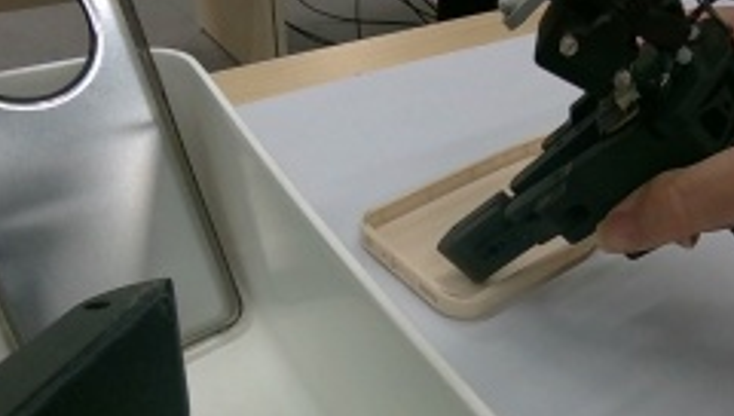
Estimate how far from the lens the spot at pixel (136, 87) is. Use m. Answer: 0.265 m
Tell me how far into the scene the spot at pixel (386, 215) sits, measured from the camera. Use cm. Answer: 33.5 cm
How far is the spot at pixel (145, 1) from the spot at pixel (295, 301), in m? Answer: 2.362 m
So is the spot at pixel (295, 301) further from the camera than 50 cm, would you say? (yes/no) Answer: no
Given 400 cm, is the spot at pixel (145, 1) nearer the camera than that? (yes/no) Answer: yes
